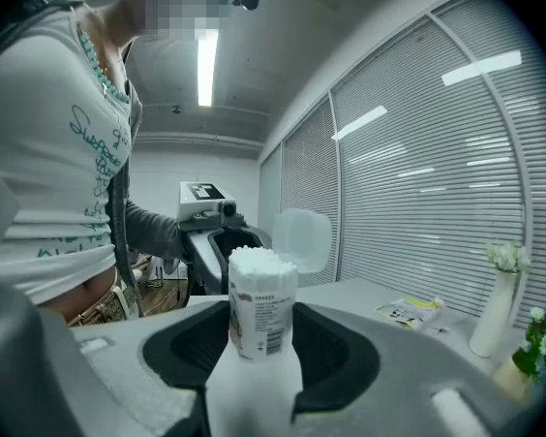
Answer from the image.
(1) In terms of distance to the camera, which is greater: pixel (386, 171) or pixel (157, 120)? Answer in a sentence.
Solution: It would be pixel (157, 120).
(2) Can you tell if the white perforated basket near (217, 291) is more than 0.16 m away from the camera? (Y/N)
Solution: I'd need a view that shows the white perforated basket, and this one doesn't.
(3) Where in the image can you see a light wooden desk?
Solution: I can't find the light wooden desk in this picture.
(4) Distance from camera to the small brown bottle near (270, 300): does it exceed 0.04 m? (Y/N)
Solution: This image doesn't seem to have a small brown bottle in it.
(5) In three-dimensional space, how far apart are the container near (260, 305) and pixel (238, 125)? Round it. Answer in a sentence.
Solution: I'd say 3.9 m.
